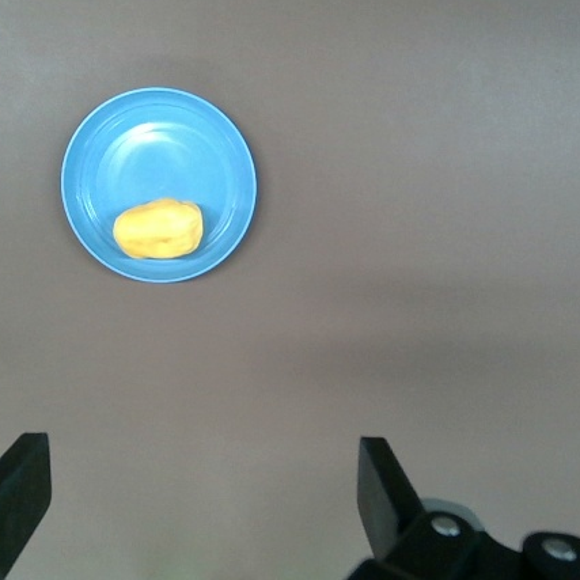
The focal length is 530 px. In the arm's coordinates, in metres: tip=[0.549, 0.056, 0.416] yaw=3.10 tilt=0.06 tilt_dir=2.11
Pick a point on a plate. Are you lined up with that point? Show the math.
Plate: at (154, 144)
Spot straight below the gripper: (217, 250)
Error right in the picture ≈ -0.064 m
Error up in the picture ≈ 0.110 m
Picture right, in the arm's axes = (cos(yaw), sin(yaw)) = (cos(3.10), sin(3.10)) = (-0.999, 0.042)
Picture up, in the arm's axes = (-sin(yaw), cos(yaw)) = (-0.042, -0.999)
Move = error right × picture right + error up × picture up = -0.064 × (-0.999, 0.042) + 0.110 × (-0.042, -0.999) = (0.059, -0.113) m
Target = tip + move = (0.549, 0.056) + (0.059, -0.113) = (0.608, -0.057) m
Distance to move = √(0.059² + (-0.113)²) = 0.127 m
Lined up (within 0.02 m)? 0.127 ≥ 0.02, so no
